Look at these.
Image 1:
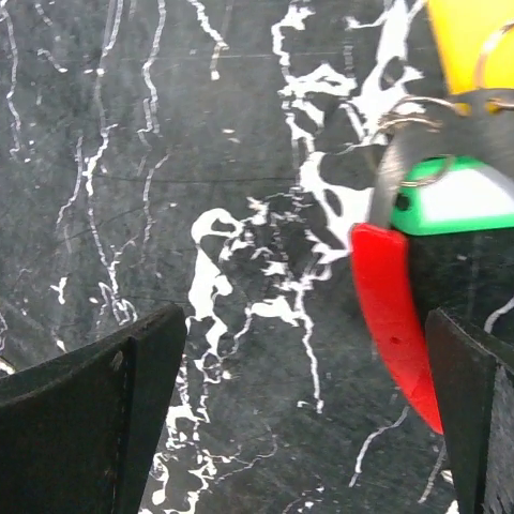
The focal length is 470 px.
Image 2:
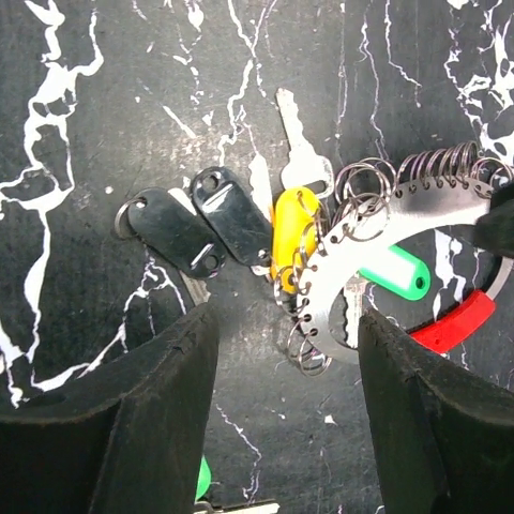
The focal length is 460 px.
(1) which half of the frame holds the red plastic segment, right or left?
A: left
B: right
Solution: B
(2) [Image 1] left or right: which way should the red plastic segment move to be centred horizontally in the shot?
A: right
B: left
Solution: B
